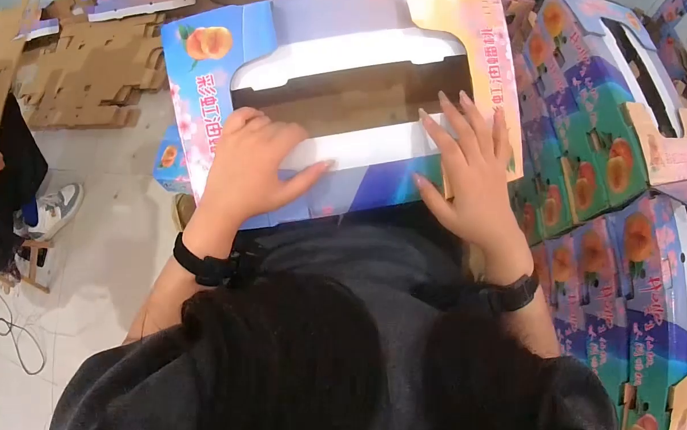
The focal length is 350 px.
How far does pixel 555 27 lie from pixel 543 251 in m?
0.429

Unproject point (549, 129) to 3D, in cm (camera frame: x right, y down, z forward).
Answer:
(41.5, -15.3, 59.6)

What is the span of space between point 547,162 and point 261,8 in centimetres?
58.8

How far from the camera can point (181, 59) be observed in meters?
0.317

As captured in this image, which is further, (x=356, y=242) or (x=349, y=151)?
(x=356, y=242)

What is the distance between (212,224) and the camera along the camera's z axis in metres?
0.335

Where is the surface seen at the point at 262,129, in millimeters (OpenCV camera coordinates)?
(-82, -86, 343)

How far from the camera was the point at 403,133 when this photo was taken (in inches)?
14.82

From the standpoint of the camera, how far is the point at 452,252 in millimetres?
446

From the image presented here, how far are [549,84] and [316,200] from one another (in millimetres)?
525

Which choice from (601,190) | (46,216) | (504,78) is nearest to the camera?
(504,78)

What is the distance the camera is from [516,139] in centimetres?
38.5

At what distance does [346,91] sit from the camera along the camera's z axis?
1.423ft

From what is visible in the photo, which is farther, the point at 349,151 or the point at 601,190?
the point at 601,190

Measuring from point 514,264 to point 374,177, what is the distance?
18.7cm

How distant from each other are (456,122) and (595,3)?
0.484 metres

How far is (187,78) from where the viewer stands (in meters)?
0.325

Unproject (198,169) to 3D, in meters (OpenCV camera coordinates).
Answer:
(-0.160, -0.048, 0.362)

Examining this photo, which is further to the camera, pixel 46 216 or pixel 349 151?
pixel 46 216

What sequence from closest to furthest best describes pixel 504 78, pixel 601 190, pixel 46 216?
pixel 504 78
pixel 601 190
pixel 46 216

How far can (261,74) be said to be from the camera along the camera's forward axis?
335 mm

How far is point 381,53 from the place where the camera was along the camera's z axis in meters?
0.340

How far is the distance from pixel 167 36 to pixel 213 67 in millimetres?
69
